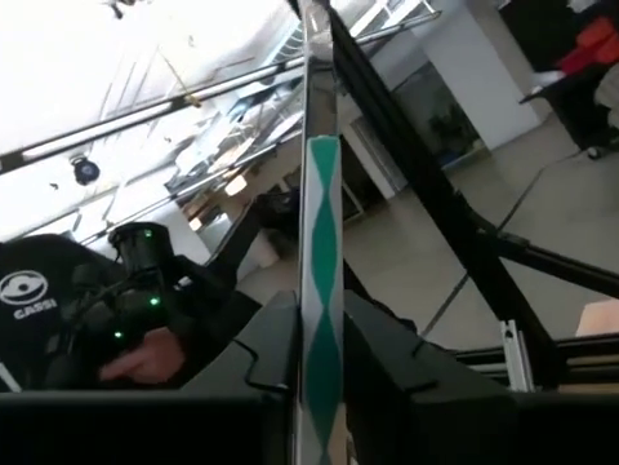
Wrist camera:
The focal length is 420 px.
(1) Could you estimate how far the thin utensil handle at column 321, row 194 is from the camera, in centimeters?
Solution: 9.7 cm
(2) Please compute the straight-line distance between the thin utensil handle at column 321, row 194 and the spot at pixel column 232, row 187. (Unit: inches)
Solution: 204.8 in
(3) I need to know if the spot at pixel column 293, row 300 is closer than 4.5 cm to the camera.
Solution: No
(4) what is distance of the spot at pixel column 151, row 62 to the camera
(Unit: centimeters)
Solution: 361.5 cm
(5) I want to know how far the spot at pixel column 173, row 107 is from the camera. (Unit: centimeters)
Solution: 411.9 cm
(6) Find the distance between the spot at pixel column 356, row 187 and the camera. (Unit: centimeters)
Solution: 613.2 cm
